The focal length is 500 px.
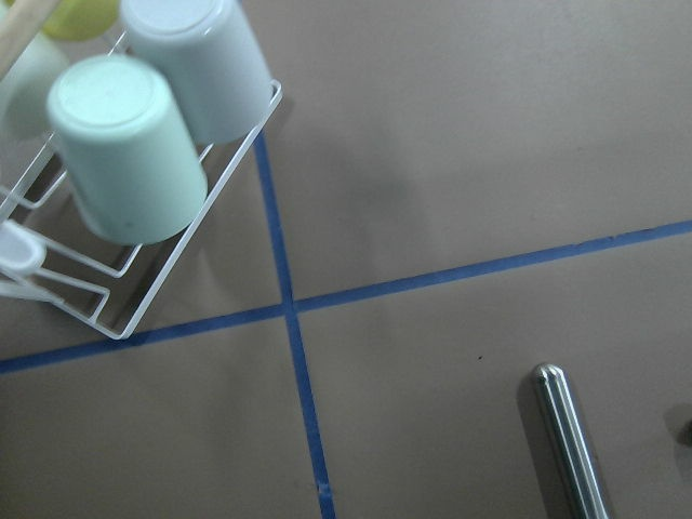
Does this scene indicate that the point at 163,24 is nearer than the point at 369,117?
Yes

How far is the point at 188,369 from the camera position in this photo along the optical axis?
0.38 m

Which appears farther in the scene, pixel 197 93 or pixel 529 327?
pixel 529 327

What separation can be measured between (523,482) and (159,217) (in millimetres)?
319

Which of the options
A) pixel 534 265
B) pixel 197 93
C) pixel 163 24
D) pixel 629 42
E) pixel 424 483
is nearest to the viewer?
pixel 163 24

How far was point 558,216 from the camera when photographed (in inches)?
16.11

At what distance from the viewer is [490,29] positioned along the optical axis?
42.9cm

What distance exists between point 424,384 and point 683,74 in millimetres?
351

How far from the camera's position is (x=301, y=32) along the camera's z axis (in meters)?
0.42

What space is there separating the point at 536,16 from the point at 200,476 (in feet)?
1.51

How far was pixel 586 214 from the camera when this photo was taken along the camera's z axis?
0.41m

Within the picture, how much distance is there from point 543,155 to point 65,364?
1.338 feet

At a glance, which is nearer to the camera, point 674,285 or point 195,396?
point 195,396

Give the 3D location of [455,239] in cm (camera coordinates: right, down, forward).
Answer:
(8.7, -1.8, 40.2)

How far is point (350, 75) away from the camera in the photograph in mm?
415

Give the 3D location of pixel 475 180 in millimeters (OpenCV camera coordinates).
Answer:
(105, -67, 410)

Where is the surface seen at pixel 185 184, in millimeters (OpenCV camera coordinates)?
(-92, -45, 288)

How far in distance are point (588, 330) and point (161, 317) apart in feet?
1.09

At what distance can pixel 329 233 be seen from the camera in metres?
0.40

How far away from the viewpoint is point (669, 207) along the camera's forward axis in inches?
16.38

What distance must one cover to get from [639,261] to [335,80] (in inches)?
11.35

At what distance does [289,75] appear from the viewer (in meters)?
0.41

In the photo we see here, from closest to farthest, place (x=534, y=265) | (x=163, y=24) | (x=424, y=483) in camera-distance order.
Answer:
1. (x=163, y=24)
2. (x=424, y=483)
3. (x=534, y=265)
